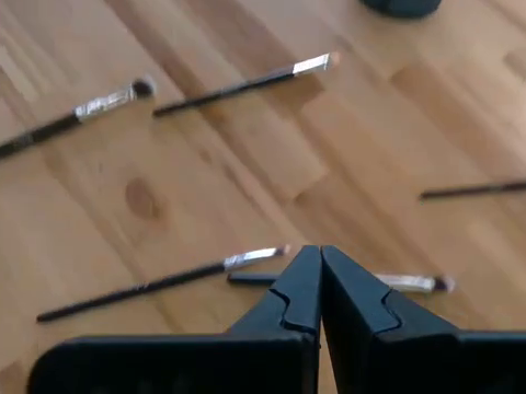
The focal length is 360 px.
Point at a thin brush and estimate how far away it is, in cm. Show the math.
Pixel: (326, 60)
Edges: (154, 111), (339, 57)
Size in the image = √((339 − 154)² + (111 − 57)²) = 193 px
True size ≈ 14.4 cm
Depth = focal length × true size ÷ size in the image = 360 × 14.4 ÷ 193 = 26.9 cm
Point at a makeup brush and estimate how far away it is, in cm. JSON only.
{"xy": [141, 89], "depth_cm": 25.1}
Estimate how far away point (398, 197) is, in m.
0.24
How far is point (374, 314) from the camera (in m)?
0.07
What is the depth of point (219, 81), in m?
0.26
